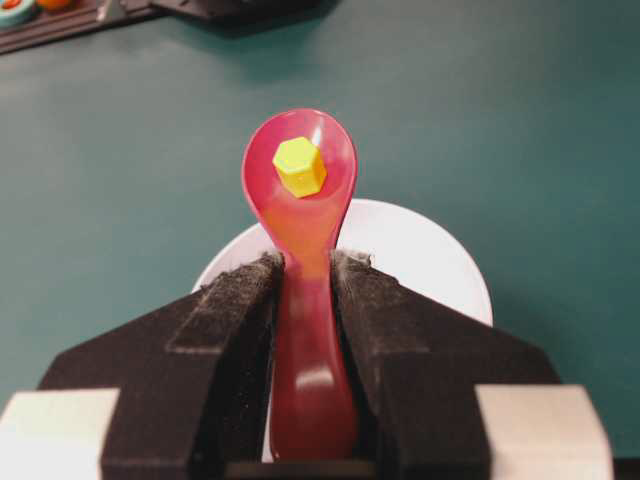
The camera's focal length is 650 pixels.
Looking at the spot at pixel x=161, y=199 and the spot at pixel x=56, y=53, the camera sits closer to the spot at pixel x=161, y=199.
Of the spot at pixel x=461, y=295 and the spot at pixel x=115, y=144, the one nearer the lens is the spot at pixel x=461, y=295.
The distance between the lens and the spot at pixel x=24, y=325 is 43.1 cm.
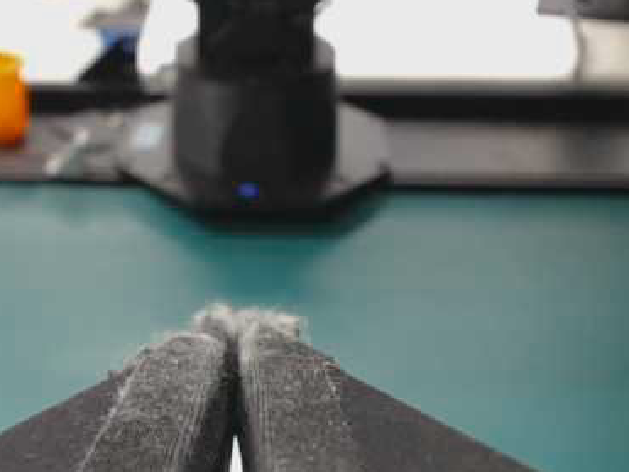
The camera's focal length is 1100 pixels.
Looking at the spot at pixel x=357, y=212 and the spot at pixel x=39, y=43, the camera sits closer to the spot at pixel x=357, y=212.
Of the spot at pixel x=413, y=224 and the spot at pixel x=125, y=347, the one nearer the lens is the spot at pixel x=125, y=347.
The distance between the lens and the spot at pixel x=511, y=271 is 74.7 cm.
